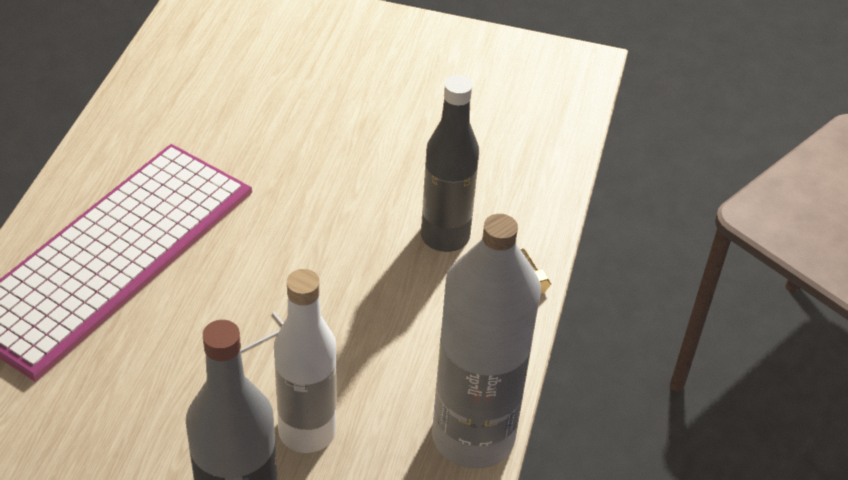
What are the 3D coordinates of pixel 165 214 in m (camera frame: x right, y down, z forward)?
(-0.304, -0.030, 1.531)

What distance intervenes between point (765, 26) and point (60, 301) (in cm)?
232.9

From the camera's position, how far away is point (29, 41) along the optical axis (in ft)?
10.197

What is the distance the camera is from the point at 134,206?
1.538 meters

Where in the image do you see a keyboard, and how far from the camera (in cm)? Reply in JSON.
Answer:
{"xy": [109, 256], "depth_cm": 148.1}

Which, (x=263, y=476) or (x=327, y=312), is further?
(x=327, y=312)

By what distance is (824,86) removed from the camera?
3.135 m

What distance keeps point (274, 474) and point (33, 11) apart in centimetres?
230.5

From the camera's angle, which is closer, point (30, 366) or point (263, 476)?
point (263, 476)

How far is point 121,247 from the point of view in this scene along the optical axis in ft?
4.893

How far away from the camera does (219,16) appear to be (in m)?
1.825

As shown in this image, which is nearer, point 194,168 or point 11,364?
point 11,364

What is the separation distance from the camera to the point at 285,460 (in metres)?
1.324

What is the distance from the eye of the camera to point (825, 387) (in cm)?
250.1

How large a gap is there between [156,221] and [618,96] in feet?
5.776

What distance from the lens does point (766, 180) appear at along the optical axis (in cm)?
221.9

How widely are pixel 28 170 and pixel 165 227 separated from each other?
140.9cm

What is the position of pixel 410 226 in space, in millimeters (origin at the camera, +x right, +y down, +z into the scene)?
(-16, -16, 1560)
